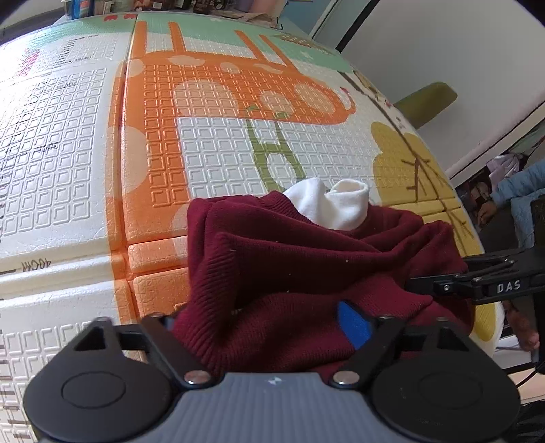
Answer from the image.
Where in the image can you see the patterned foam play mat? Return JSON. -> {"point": [101, 153]}
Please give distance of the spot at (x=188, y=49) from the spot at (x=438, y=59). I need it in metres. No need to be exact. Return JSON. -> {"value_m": 1.64}
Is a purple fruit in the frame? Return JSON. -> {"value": false}
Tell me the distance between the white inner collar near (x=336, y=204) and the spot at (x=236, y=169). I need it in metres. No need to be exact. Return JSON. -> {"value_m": 0.09}
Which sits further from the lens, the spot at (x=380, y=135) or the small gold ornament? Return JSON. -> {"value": null}
